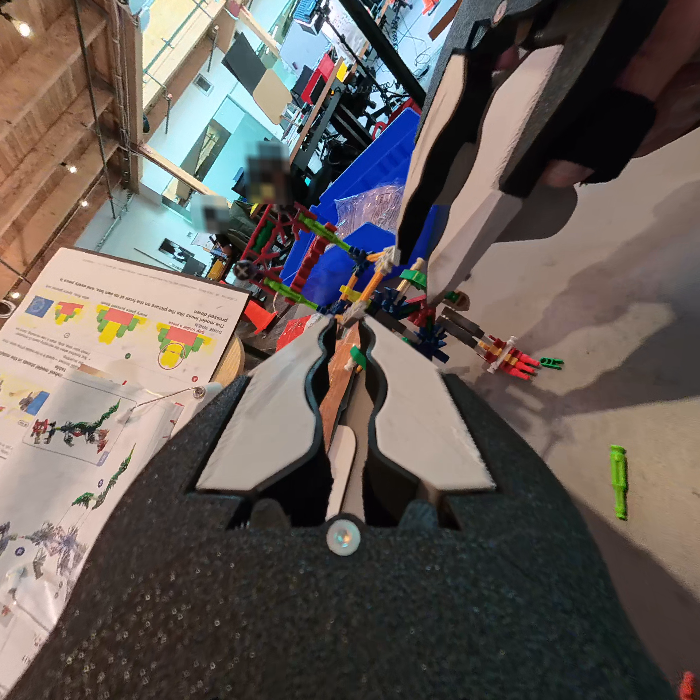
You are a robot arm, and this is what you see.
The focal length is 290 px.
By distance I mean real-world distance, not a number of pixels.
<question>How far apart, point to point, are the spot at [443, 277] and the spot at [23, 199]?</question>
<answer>6.248 m</answer>
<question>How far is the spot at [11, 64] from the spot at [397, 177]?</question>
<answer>5.469 m</answer>
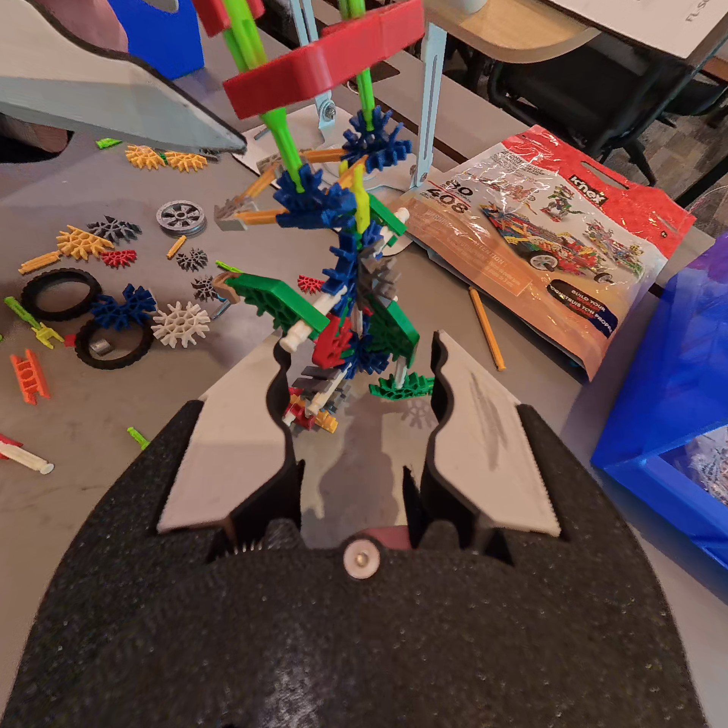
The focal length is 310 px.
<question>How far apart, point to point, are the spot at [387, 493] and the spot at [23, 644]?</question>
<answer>0.191 m</answer>
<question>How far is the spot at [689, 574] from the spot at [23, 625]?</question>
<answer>0.386 m</answer>
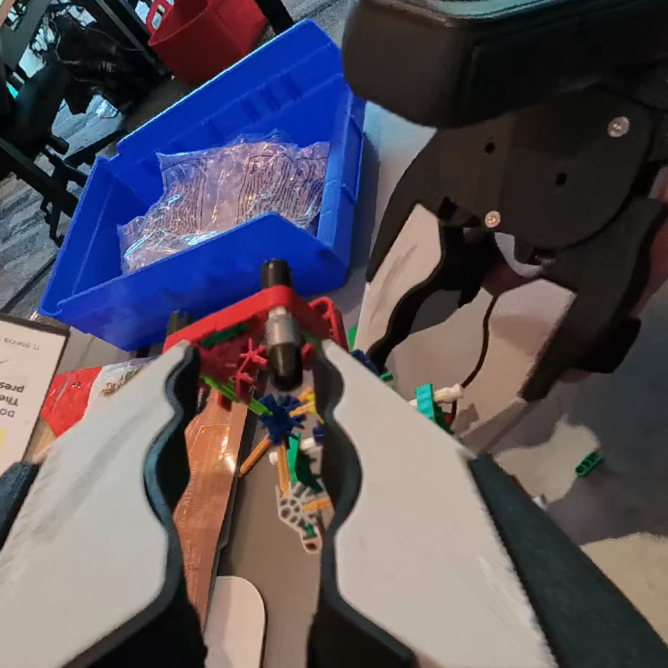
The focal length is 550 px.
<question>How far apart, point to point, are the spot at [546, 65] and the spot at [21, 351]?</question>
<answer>0.263 m</answer>
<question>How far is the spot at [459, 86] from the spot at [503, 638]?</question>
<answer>0.114 m</answer>
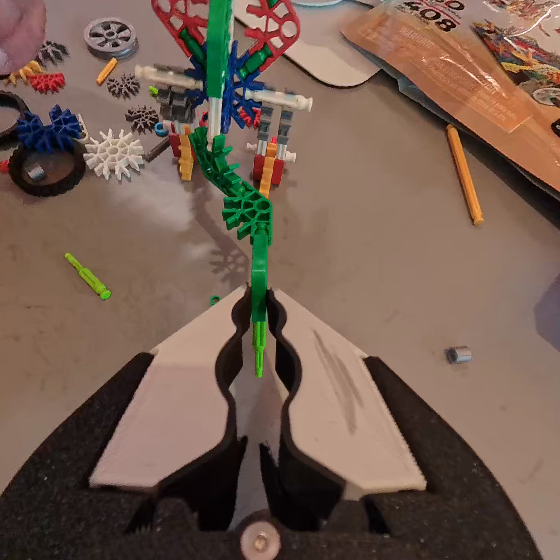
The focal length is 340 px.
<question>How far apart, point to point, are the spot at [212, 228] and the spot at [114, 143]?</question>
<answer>0.092 m</answer>
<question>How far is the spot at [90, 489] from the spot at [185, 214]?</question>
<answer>0.191 m</answer>
